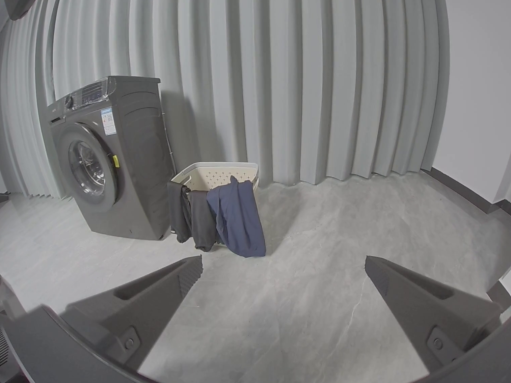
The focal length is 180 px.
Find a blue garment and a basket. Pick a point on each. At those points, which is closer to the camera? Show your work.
Blue garment: pixel (233, 205), depth ≈ 63.3 cm
Basket: pixel (206, 174), depth ≈ 91.5 cm
Compare the depths: 63.3 < 91.5
Answer: blue garment
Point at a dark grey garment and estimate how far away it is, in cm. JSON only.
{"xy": [177, 192], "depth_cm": 65.8}
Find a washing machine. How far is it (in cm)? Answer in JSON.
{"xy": [136, 160], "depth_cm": 67.3}
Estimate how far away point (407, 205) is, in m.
1.041
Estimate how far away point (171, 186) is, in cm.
66.7
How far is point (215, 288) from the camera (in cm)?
59.6
